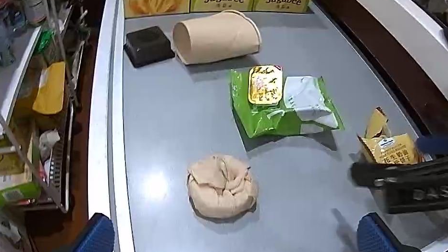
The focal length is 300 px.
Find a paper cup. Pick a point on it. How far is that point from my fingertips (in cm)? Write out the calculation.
Where the fingertips would meet: at (233, 215), depth: about 13.1 cm
Paper cup: at (227, 35), depth: about 32.2 cm
Ahead = object depth - fingertip depth = 32.2 - 13.1 = 19.1 cm
Right of the fingertips: about -0.7 cm
Down from the fingertips: about -15.1 cm
Distance = sqrt(ahead^2 + right^2 + down^2) = sqrt(19.1^2 + (-0.7)^2 + (-15.1)^2) = 24.4 cm
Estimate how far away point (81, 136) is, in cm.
105.3
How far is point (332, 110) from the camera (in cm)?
28.9
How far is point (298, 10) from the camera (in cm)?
46.4
